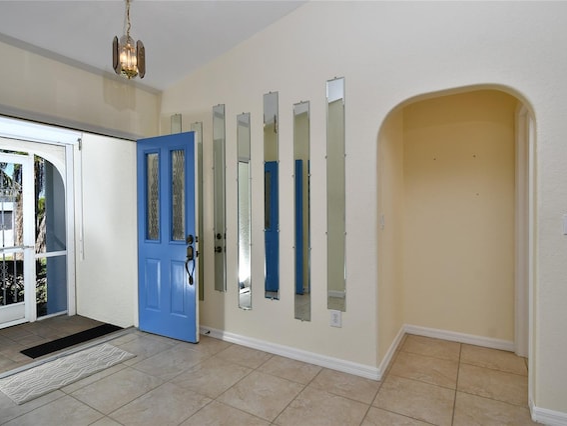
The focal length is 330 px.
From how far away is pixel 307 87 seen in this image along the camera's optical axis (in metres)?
2.83

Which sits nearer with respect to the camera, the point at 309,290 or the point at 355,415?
the point at 355,415

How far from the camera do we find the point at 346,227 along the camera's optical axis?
8.84ft

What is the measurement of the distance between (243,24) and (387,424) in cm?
324

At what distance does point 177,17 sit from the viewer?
266cm

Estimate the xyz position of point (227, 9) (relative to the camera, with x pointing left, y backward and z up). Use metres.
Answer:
(0.45, -2.67, 1.63)

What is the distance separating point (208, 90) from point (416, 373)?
3.24 meters

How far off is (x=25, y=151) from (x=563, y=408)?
563cm

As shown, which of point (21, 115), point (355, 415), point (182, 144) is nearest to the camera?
point (355, 415)

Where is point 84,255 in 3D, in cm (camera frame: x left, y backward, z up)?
(260, -431, -55)

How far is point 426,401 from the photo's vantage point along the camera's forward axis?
7.65 feet

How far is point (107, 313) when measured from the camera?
4051 mm

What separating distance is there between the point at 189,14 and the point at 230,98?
0.80 m

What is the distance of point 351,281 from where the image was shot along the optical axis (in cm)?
269

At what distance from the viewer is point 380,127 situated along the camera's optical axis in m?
2.57

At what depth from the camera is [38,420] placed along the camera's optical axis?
83.7 inches

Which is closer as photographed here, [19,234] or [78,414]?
[78,414]

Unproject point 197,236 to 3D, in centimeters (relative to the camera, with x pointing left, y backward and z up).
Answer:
(85, -326, -23)

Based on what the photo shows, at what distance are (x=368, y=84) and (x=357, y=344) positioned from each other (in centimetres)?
205

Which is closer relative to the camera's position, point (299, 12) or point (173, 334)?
point (299, 12)

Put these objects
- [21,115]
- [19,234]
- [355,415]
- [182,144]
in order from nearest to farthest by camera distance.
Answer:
1. [355,415]
2. [21,115]
3. [182,144]
4. [19,234]

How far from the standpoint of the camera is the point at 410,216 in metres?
3.56

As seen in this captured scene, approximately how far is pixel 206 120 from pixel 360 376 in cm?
277
